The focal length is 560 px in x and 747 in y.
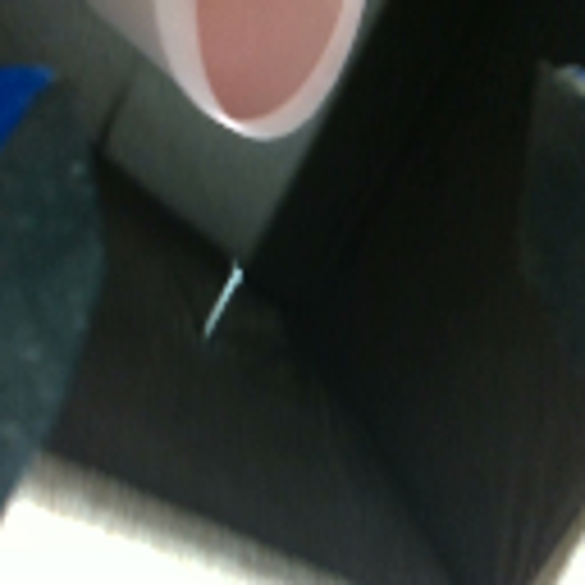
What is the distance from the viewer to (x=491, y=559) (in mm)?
224

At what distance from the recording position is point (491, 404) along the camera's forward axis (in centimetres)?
23.7

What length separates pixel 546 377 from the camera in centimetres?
22.7

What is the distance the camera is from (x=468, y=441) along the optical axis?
24.0 centimetres
